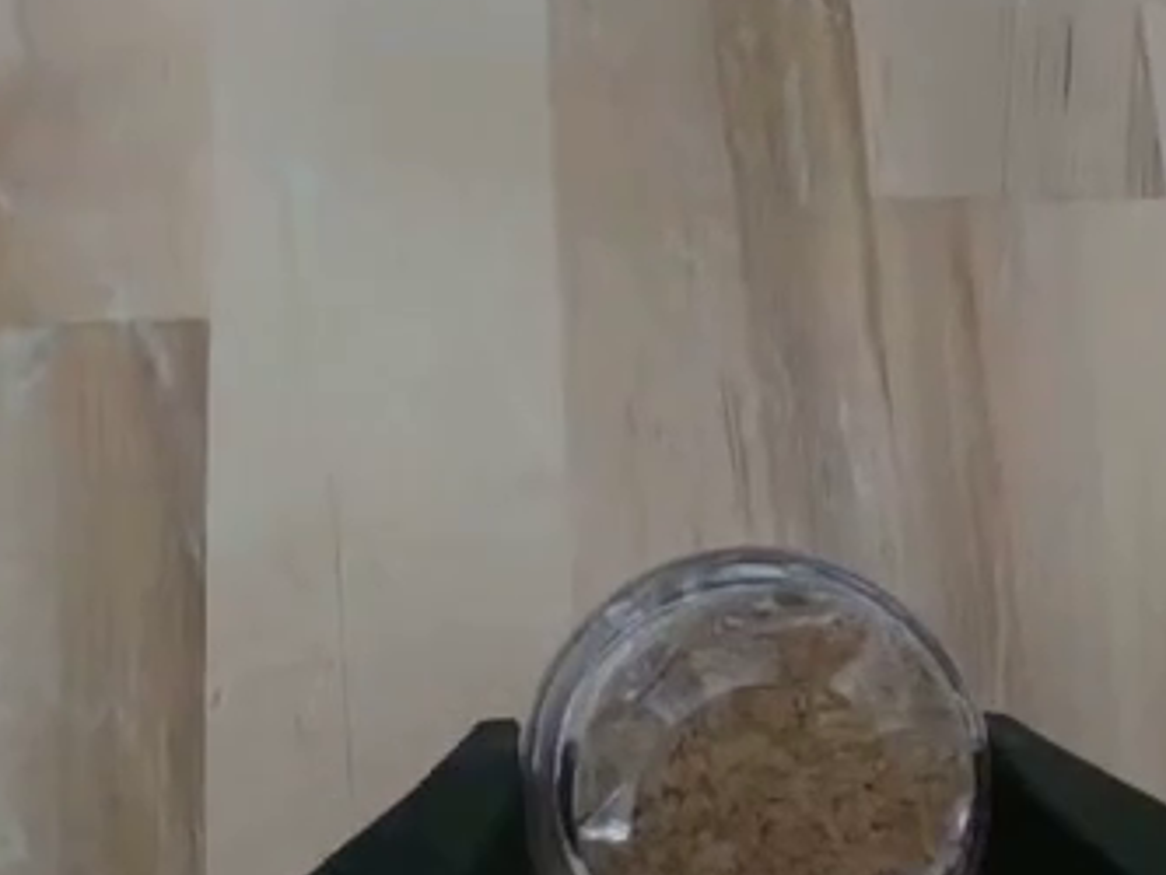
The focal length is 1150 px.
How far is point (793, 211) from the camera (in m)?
0.160
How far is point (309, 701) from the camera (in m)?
0.144
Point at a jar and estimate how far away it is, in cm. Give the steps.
Location: (751, 733)
Opposite edges: (526, 785), (985, 785)
Size in the image = 985 - 526 = 459 px
Actual size ≈ 3.7 cm
Distance from the camera = focal length * actual size / size in the image = 1150 * 3.7 / 459 = 9.3 cm
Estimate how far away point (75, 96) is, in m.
0.155
